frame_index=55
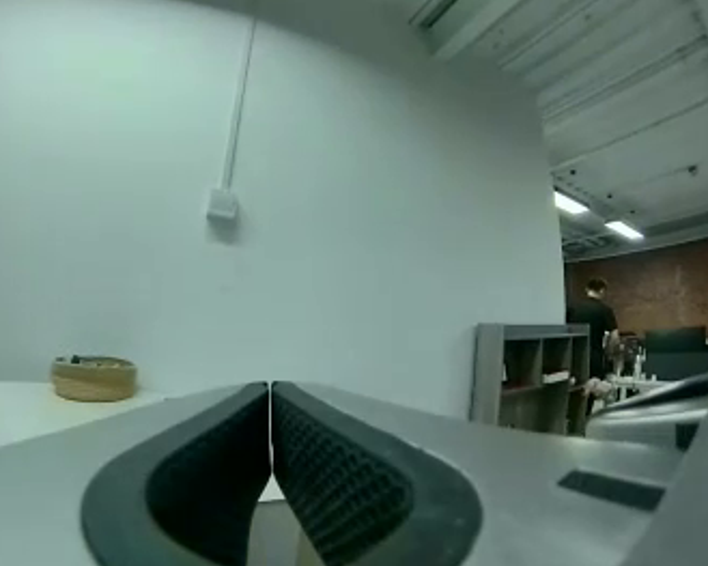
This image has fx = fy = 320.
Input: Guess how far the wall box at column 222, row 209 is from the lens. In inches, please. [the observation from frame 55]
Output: 35 inches
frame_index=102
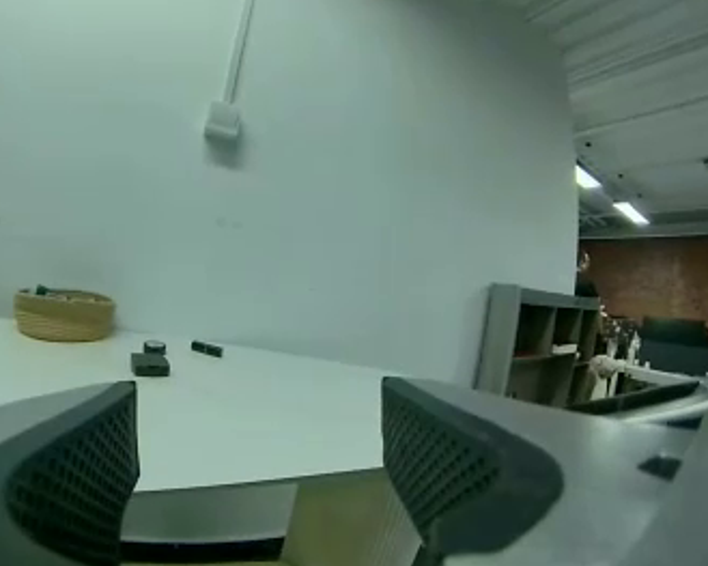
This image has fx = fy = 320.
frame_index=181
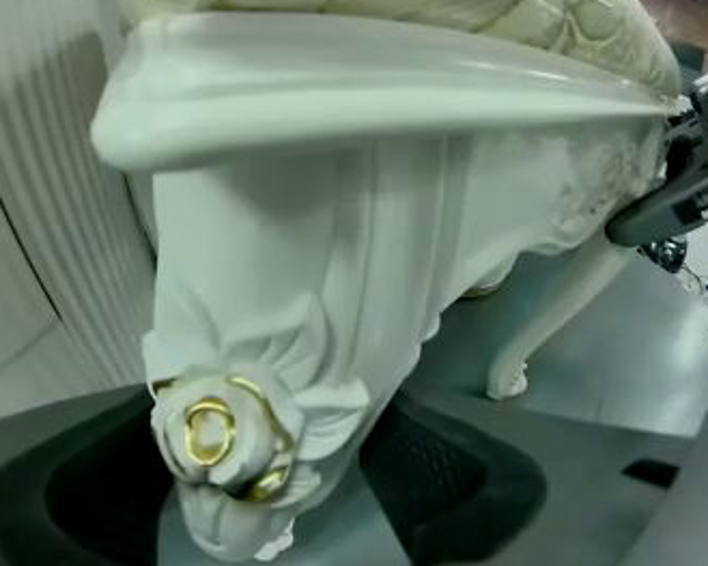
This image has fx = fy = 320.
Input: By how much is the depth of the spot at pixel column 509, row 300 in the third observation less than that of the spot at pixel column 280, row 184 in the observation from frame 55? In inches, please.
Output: 15 inches
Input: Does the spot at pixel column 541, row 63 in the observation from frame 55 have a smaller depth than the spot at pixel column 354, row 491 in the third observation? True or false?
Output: False
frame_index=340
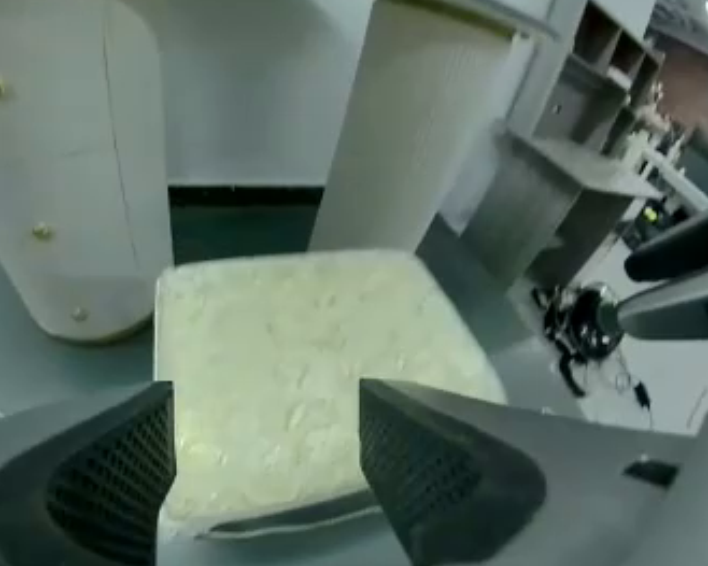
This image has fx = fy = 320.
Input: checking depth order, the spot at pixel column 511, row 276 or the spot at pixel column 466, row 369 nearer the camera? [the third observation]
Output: The spot at pixel column 466, row 369
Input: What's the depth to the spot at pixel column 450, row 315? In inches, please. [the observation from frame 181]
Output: 24 inches
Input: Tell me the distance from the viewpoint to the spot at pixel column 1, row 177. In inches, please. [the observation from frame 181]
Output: 3 inches
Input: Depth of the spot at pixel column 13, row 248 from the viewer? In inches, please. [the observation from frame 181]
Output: 4 inches
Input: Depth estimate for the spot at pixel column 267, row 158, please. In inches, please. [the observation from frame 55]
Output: 40 inches
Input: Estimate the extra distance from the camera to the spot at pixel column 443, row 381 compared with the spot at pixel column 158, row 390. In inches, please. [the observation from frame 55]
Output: 22 inches
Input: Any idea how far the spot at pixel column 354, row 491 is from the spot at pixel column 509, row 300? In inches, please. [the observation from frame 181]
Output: 18 inches
